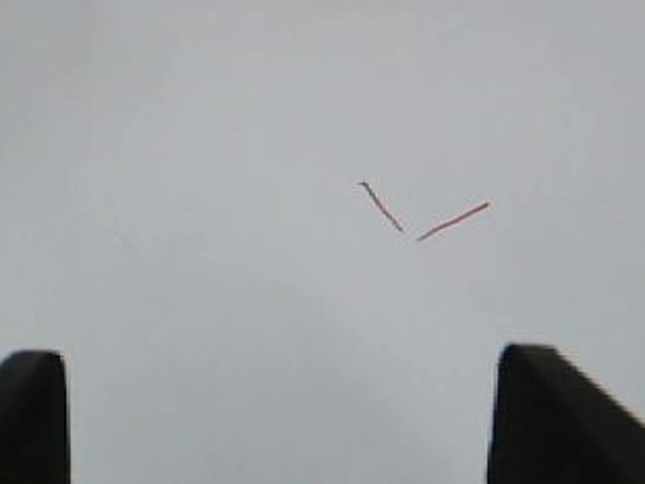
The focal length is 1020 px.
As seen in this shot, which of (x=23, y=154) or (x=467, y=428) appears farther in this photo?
(x=23, y=154)

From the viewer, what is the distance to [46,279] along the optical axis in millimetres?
438

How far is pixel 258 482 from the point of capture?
379 mm

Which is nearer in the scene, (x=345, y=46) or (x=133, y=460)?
(x=133, y=460)

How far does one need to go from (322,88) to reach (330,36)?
0.035 m

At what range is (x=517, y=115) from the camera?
466 millimetres

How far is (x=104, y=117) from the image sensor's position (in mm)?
488

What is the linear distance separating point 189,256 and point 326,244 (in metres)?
0.059

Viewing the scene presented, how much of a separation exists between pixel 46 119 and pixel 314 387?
197 mm

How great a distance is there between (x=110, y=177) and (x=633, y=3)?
26.6 centimetres

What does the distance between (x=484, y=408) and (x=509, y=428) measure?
0.277m

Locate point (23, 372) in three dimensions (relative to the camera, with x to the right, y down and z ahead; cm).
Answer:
(-3.1, 1.4, 10.7)

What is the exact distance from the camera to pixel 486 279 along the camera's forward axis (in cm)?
41.9

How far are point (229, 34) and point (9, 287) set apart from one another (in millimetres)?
171

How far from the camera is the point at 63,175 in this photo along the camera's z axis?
1.542ft

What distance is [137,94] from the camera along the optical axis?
0.495 meters

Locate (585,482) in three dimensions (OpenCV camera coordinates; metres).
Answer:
(0.023, 0.021, 0.096)

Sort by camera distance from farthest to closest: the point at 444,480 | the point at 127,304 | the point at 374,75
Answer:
the point at 374,75 > the point at 127,304 > the point at 444,480

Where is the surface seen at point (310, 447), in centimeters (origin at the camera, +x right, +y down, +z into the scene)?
(-0.5, 7.5, 38.5)

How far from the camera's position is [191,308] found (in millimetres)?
423

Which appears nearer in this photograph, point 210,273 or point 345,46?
point 210,273

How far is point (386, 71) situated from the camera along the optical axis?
19.27 inches

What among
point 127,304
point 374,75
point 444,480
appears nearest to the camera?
point 444,480
